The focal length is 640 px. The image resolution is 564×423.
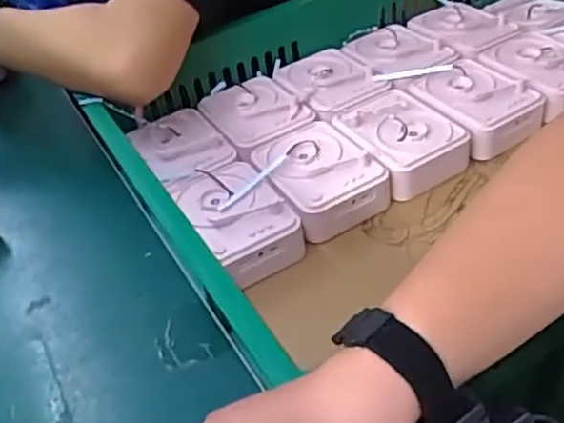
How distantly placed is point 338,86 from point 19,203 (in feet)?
1.189

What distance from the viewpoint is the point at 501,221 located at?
0.366 metres

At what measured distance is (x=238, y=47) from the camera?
2.426 ft

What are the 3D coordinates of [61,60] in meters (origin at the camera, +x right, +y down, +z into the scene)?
(-0.211, -0.144, 0.622)

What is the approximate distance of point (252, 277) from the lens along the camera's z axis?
56.3 centimetres

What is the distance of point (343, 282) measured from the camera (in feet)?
1.816

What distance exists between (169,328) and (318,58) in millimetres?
409

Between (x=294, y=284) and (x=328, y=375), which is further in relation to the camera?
(x=294, y=284)

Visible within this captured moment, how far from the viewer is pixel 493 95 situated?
665 mm

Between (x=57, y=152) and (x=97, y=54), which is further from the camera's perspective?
(x=57, y=152)

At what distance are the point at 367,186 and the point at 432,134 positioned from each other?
9.9cm

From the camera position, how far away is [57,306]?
0.543 m

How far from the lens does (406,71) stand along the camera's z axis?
2.382 ft

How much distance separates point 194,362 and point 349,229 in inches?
8.03

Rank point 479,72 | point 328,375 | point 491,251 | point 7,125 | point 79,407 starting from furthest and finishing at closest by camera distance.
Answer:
point 7,125
point 479,72
point 79,407
point 491,251
point 328,375

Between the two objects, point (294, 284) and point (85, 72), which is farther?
point (85, 72)

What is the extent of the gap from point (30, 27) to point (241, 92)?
0.229 metres

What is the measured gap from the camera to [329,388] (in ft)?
1.007

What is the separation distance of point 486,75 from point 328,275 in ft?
1.020

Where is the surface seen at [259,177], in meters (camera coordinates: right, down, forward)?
(-0.022, -0.033, 0.623)

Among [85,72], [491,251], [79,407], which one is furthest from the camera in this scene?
[85,72]

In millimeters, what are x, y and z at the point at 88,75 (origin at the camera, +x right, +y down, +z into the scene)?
(-187, -131, 627)

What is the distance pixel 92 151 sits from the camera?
27.42 inches
